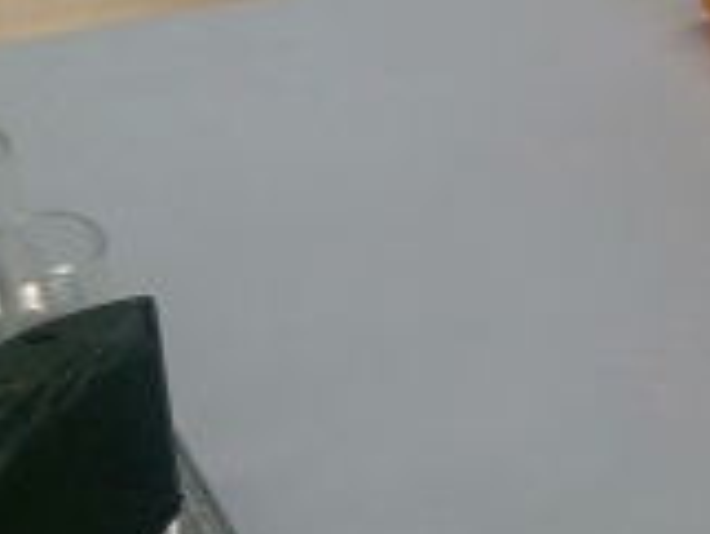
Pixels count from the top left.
Prompt: I want to know how far pixel (x=68, y=408) is from the camera.
Response: Approximately 8 cm.

Prompt: Measure the straight-line distance from pixel (x=549, y=227) to pixel (x=41, y=147).
Response: Approximately 17 cm.

Prompt: How far back from the lens is pixel (x=41, y=147)?
Response: Approximately 34 cm.

Prompt: Estimate, in the real 3D scene, the distance from pixel (x=474, y=386) to pixel (x=416, y=77).
Response: Approximately 16 cm.

Prompt: Say the depth of pixel (x=416, y=77).
Response: Approximately 39 cm.

Prompt: Kindly provide the distance between pixel (x=668, y=214) and pixel (x=266, y=108).
Response: Approximately 15 cm.

Prompt: How far away from the viewer does pixel (x=474, y=386) sit?
Response: Approximately 27 cm.

Prompt: I want to know how far pixel (x=549, y=227) is from the camera.
Response: Approximately 32 cm.

